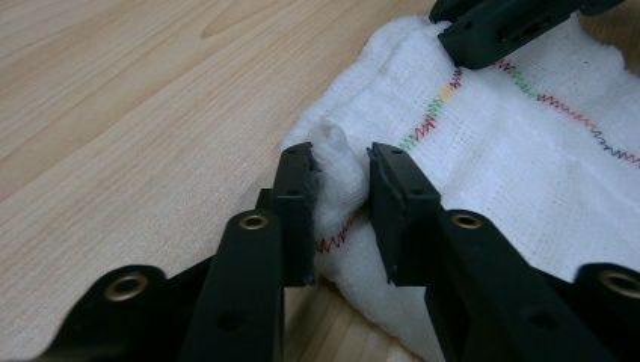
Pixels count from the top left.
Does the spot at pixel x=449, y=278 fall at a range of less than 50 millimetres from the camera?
no
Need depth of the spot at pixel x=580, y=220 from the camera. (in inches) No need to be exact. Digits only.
4
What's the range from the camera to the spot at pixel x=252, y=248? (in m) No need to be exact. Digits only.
0.06
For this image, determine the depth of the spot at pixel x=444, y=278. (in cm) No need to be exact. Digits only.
7
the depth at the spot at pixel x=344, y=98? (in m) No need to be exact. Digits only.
0.11
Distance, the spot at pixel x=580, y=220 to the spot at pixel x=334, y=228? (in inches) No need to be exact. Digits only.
3
